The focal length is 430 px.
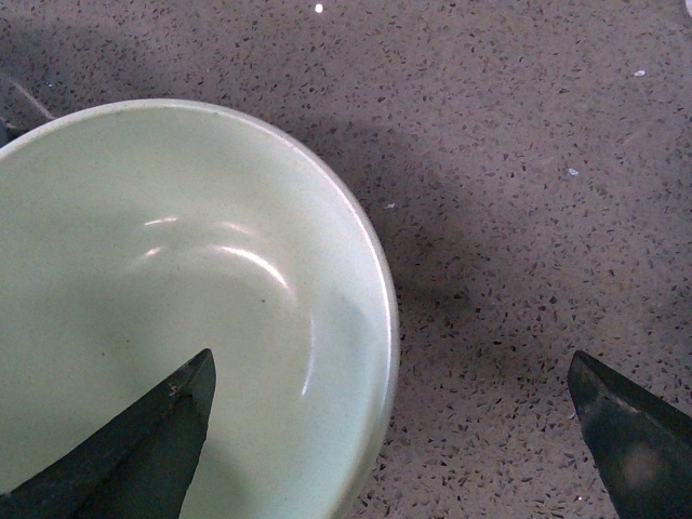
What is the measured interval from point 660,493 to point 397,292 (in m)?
0.10

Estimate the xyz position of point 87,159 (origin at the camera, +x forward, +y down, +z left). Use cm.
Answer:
(12.8, -3.2, 7.8)

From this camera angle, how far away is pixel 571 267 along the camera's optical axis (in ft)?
0.54

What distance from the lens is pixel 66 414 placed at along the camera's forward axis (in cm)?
14.5

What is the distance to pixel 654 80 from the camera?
0.18 meters

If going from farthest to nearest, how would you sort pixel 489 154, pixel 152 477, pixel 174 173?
pixel 489 154 → pixel 174 173 → pixel 152 477

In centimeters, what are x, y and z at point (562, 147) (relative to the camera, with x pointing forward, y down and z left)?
(17.7, -4.8, -8.9)

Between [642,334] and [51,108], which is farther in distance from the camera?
[51,108]

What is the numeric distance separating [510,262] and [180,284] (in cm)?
12.8

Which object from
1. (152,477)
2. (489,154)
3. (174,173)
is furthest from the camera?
(489,154)

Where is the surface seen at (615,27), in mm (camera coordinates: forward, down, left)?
(189, -105, -119)

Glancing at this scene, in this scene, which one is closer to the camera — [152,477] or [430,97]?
[152,477]

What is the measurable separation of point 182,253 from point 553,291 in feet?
0.46

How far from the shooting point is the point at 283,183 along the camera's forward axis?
127 mm

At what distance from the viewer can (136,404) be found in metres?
0.08

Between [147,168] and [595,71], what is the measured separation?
185 millimetres

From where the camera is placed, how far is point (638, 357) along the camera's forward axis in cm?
15.8

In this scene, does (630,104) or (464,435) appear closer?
(464,435)

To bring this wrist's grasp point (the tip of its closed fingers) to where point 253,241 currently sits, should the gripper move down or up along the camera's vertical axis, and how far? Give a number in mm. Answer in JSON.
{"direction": "up", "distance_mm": 31}

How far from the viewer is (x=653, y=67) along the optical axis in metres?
0.18

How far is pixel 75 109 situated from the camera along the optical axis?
0.18m

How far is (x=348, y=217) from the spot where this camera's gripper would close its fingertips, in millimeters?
37

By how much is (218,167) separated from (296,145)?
3.5 centimetres

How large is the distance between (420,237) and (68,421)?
0.462ft

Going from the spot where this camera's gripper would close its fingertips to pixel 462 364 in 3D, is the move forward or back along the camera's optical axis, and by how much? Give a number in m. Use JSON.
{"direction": "forward", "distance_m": 0.058}

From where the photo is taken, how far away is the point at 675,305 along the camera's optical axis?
16.2 centimetres

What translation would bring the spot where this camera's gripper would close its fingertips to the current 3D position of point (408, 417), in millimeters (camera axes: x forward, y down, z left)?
(54, 33, -14)
